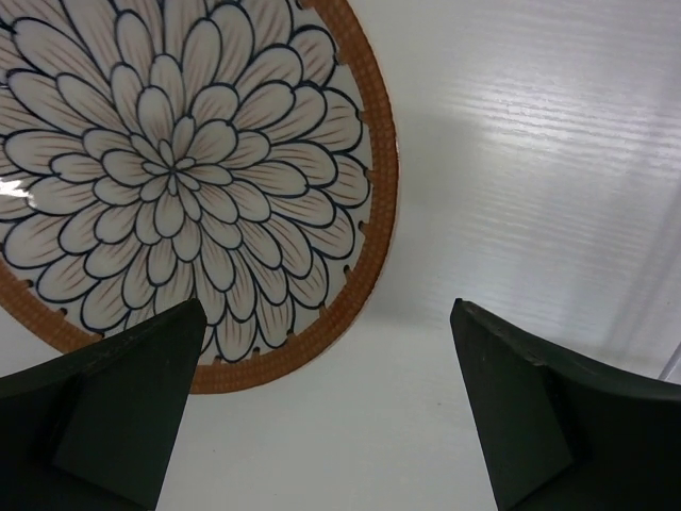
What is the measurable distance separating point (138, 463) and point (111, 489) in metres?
0.012

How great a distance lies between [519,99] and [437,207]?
53 mm

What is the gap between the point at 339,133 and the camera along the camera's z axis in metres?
0.162

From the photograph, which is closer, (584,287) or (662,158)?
(662,158)

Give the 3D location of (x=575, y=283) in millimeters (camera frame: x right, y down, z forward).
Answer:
(106, 13, 190)

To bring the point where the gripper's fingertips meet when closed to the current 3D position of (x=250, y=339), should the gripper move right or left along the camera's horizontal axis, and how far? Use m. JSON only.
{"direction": "left", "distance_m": 0.039}

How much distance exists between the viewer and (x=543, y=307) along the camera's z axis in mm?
196

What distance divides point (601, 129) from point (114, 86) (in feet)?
0.660

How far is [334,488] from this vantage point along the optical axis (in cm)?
26.4

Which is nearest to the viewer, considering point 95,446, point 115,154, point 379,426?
point 95,446

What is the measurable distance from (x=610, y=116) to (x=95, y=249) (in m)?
0.238

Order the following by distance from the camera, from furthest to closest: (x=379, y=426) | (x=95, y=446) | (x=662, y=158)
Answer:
(x=379, y=426)
(x=662, y=158)
(x=95, y=446)

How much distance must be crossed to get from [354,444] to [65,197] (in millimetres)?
203

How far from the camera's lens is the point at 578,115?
16.3cm

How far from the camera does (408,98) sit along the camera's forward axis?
169 millimetres

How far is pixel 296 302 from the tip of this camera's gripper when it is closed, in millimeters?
47

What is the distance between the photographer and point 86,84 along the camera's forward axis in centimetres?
17.6

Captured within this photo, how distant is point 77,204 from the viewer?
7.80 inches

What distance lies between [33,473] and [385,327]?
0.161 metres

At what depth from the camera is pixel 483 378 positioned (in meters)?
0.114

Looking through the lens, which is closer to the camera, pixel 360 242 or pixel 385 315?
pixel 360 242

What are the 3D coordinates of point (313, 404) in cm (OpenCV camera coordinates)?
(-1.8, 8.5, 23.9)

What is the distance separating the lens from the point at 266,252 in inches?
7.70

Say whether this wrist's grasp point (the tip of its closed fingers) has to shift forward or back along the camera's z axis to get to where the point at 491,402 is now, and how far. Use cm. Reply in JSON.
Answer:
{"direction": "back", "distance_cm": 4.0}

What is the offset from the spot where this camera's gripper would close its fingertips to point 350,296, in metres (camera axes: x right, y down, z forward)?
(0.009, -0.002, 0.025)

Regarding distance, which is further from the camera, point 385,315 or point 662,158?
point 385,315

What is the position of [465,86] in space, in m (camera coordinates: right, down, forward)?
(0.048, -0.067, 0.165)
